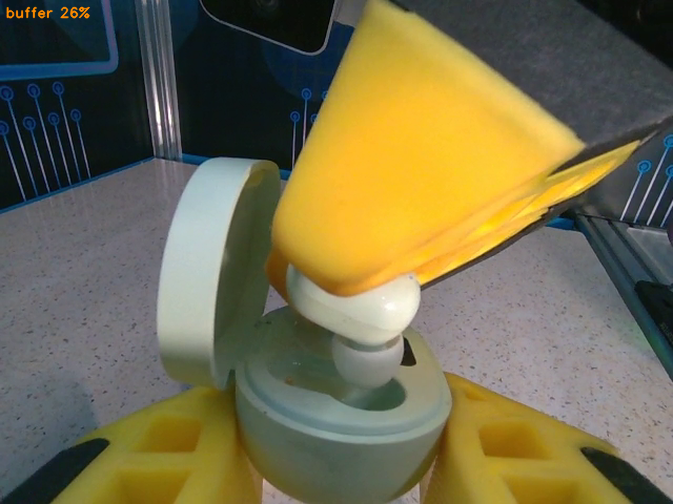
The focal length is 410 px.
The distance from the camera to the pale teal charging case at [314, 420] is 5.8 cm.
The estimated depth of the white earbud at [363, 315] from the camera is 5.9 cm.
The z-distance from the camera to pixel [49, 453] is 22.7 cm.
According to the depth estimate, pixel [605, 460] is 5.7 cm from the camera.
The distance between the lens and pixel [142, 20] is 67.0 cm.
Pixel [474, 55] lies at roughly 5.1 cm from the camera.
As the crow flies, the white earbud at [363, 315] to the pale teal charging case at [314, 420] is 1.7 cm.
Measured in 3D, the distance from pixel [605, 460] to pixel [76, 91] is 73.0 cm.
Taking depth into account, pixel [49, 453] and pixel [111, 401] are 4.1 cm apart.
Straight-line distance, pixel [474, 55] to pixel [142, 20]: 79.1 cm.
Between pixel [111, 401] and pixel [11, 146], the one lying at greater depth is pixel [11, 146].
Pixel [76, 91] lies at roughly 59.3 cm from the camera.
